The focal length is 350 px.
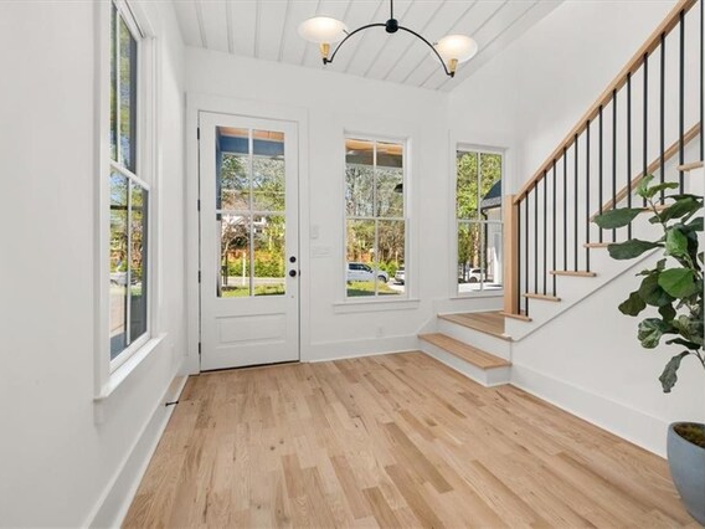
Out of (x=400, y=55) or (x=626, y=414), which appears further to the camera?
(x=400, y=55)

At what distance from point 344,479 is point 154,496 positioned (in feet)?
2.83

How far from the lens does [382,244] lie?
3.90 metres

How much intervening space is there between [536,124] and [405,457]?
3.96 m

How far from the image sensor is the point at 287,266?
11.5ft

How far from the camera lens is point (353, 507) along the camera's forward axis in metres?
1.53

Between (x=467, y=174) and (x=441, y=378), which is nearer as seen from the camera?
(x=441, y=378)

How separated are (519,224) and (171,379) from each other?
9.95ft

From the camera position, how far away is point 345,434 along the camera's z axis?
2.15 m

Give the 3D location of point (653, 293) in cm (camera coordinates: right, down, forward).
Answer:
(126, 12, 147)

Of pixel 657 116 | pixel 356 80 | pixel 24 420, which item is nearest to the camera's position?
pixel 24 420

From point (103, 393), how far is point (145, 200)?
123 cm

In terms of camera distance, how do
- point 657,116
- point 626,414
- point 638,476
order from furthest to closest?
point 657,116, point 626,414, point 638,476

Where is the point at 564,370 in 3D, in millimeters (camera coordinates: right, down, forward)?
(1478, 741, 2456)

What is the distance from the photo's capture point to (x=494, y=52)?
10.8 ft

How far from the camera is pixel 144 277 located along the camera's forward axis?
7.00 ft

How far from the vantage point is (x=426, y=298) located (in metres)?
3.99

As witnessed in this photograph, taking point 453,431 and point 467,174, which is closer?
point 453,431

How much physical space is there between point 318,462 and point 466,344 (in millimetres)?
2111

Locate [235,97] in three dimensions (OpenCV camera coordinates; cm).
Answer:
(-110, -157, 334)

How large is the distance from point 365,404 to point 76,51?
2439 mm

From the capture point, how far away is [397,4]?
2.66 meters

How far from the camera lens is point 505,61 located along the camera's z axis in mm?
4392
